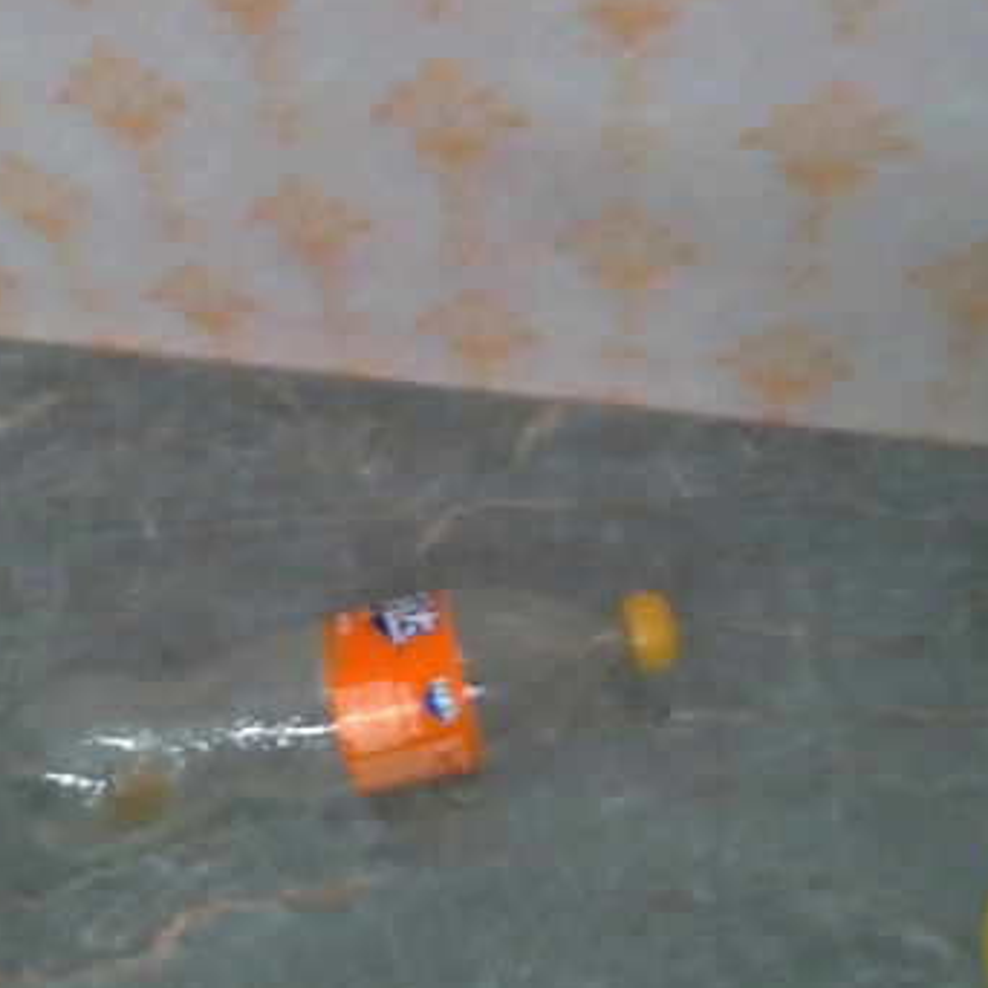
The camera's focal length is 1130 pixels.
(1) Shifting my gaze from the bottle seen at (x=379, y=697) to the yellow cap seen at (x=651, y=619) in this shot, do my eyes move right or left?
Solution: right
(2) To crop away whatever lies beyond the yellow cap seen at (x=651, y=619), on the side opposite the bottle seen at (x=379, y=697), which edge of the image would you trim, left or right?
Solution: right
